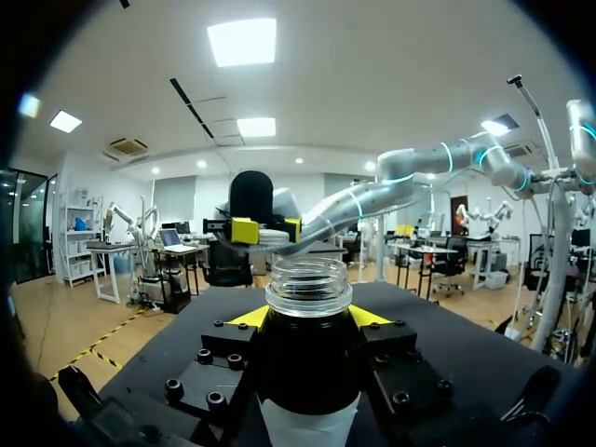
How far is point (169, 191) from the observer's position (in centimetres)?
386.5

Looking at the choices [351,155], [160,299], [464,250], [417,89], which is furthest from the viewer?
[351,155]

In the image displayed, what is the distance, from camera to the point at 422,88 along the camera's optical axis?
1.430 meters

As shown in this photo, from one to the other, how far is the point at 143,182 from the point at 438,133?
6240 millimetres

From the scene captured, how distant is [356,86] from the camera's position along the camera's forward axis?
160.5 centimetres

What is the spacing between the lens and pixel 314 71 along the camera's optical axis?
1.405 m

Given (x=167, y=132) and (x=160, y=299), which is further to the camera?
(x=167, y=132)

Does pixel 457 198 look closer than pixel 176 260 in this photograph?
No

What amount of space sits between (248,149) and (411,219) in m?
4.585

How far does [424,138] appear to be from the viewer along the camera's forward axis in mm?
2567

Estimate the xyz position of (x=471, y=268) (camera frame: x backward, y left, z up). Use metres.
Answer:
(-3.640, -4.270, -0.987)

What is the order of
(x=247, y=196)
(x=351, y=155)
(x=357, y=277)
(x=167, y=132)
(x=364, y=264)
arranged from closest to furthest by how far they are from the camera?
1. (x=247, y=196)
2. (x=167, y=132)
3. (x=351, y=155)
4. (x=357, y=277)
5. (x=364, y=264)

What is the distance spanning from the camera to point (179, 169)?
135.54 inches

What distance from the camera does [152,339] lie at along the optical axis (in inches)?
10.14

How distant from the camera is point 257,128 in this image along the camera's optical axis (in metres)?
2.438

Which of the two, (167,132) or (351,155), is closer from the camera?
(167,132)

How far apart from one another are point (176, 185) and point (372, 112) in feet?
14.175

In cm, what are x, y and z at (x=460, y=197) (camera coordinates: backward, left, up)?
(-490.4, -507.2, 105.0)

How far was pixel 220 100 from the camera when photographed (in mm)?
1708

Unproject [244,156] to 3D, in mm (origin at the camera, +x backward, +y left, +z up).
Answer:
(-3307, 1095, 1332)

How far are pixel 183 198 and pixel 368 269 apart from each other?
14.703ft

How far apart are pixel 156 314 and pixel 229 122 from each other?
8.373 feet

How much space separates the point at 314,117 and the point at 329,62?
3.388 ft
